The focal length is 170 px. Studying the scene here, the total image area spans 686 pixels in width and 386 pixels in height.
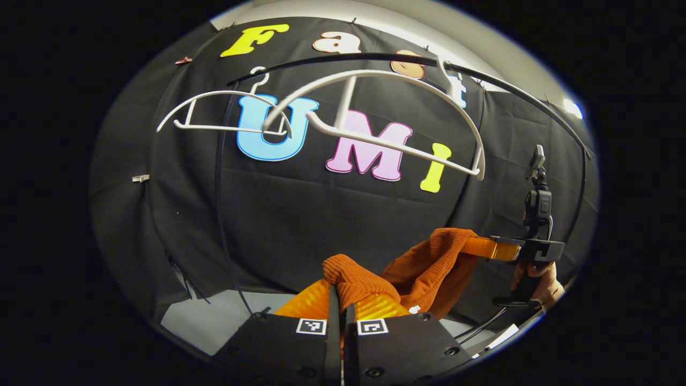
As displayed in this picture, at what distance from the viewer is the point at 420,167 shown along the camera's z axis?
0.763 meters

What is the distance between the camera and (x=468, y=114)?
73.8 centimetres

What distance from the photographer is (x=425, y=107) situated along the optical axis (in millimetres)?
685

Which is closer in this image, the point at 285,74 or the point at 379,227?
the point at 285,74

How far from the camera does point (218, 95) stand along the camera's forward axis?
0.458 meters

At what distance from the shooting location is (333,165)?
0.673m

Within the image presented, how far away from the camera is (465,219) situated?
889 millimetres

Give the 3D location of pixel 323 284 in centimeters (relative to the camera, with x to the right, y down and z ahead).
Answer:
(-1.4, 7.7, 11.5)

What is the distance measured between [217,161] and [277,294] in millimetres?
1002

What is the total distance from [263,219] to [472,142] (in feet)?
4.230

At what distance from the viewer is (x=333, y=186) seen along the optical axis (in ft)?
2.296

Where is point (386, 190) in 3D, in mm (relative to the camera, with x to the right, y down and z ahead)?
(200, -32, 759)

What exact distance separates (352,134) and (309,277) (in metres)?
0.943

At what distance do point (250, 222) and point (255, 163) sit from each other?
0.292 m

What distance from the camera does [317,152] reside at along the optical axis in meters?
0.643

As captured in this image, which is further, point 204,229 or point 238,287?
point 204,229

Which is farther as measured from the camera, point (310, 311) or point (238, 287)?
point (238, 287)
